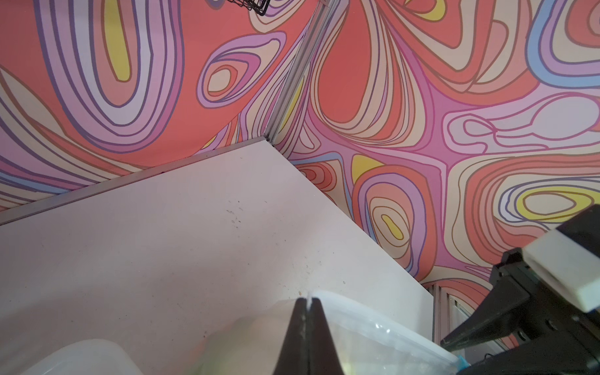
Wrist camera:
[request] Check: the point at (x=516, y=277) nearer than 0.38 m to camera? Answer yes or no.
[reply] yes
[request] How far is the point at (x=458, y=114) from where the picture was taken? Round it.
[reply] 0.52 m
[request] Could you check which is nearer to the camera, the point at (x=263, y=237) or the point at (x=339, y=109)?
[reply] the point at (x=263, y=237)
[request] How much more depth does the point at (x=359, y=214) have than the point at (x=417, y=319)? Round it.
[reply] 0.20 m
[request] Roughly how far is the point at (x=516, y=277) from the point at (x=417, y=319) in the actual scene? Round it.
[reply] 0.46 m
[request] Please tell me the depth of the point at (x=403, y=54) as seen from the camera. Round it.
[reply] 0.54 m
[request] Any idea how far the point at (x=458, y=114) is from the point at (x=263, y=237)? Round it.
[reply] 0.54 m
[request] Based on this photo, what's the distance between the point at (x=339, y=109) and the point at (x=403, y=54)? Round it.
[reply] 0.21 m
